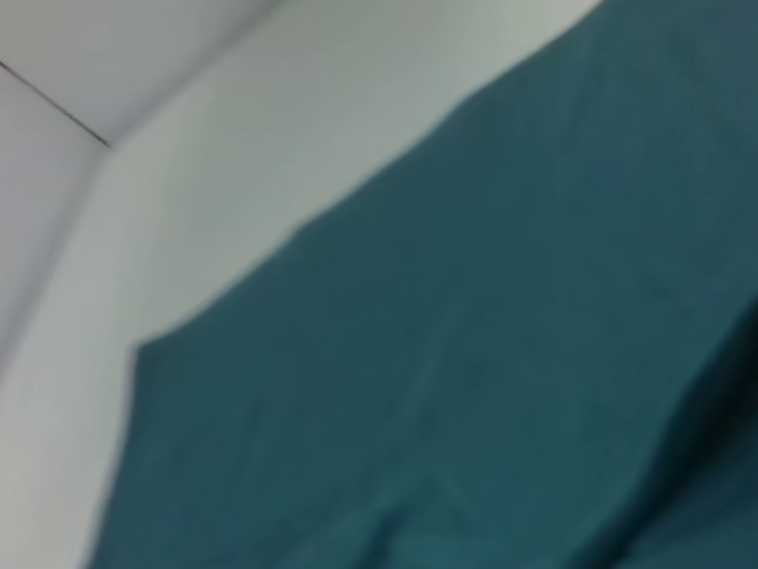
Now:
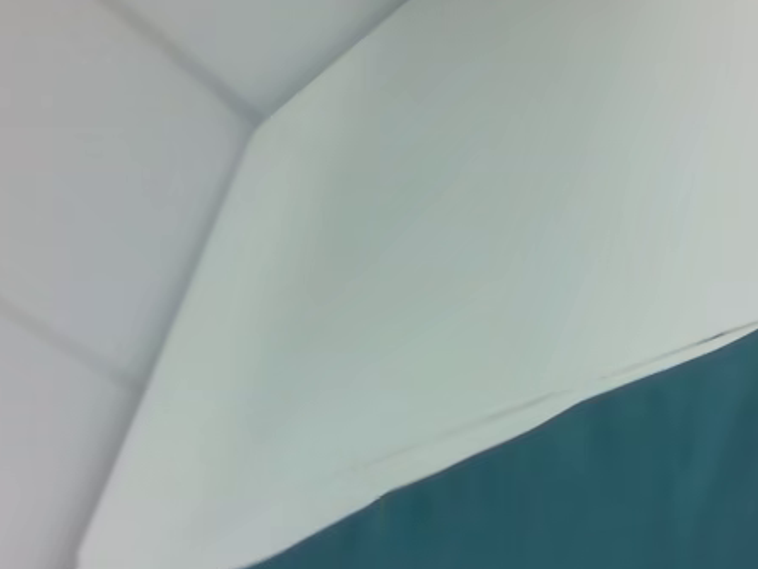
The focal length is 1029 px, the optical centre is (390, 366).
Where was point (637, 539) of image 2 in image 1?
[471, 536]
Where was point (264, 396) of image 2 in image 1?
[102, 419]
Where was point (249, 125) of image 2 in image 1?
[102, 147]
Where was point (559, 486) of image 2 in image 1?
[394, 487]
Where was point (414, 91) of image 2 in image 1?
[265, 103]
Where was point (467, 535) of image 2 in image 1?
[299, 548]
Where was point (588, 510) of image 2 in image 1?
[422, 510]
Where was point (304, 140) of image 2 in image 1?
[156, 159]
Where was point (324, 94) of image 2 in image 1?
[178, 113]
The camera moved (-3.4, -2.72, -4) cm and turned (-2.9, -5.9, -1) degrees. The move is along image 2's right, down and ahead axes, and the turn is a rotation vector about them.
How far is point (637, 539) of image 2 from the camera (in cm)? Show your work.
Same point in image 1: (471, 536)
Lens distortion: small
Corrected for the turn = (471, 536) rotated by (2.9, 5.9, 1) degrees = (575, 487)
Disparity in x = 575 − 637 = -62 px
Pixels from centre = 575 − 390 = 185 px
Depth = (focal length × move right − pixels from centre × move ahead) ÷ disparity = (1029 × (-3.4) − 185 × (-4)) ÷ (-62) = (-3498.6 − (-740)) ÷ (-62) = -2758.6 ÷ (-62) = 44.5 cm
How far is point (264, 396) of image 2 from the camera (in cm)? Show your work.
Same point in image 1: (102, 419)
Lens distortion: small
Corrected for the turn = (102, 419) rotated by (2.9, 5.9, 1) degrees = (213, 362)
Disparity in x = 213 − 264 = -51 px
Pixels from centre = 213 − 390 = -177 px
Depth = (focal length × move right − pixels from centre × move ahead) ÷ disparity = (1029 × (-3.4) − (-177) × (-4)) ÷ (-51) = (-3498.6 − 708) ÷ (-51) = -4206.6 ÷ (-51) = 82.5 cm
